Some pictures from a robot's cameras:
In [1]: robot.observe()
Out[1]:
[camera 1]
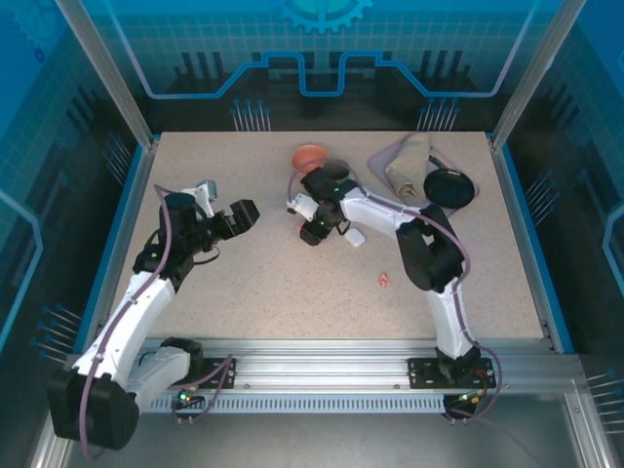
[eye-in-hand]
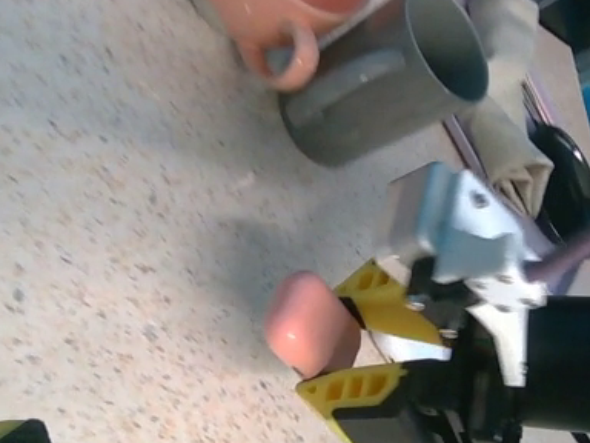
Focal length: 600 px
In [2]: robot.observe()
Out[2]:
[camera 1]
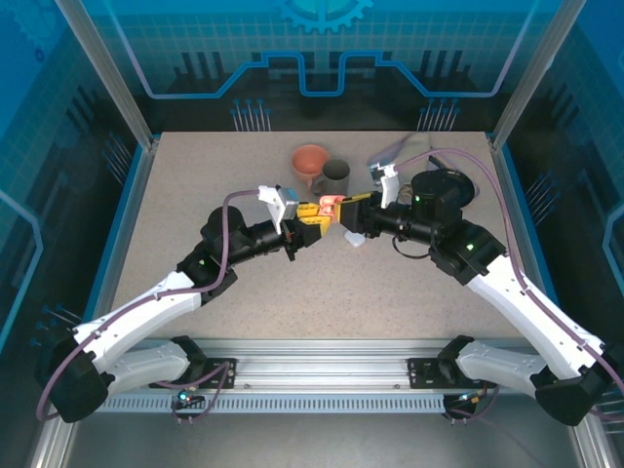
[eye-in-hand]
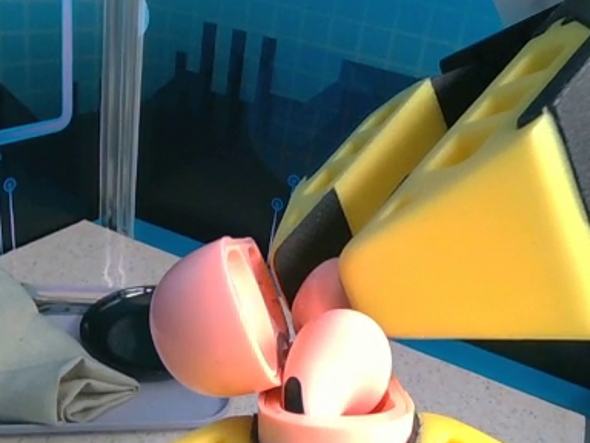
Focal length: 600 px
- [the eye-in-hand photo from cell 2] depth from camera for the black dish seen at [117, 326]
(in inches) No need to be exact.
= 25
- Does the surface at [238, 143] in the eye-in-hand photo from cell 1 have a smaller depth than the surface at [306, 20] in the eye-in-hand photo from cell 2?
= yes
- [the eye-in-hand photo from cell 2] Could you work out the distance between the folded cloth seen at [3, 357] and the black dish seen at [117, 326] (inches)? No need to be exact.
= 4
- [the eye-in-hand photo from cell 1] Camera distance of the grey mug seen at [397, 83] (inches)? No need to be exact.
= 13
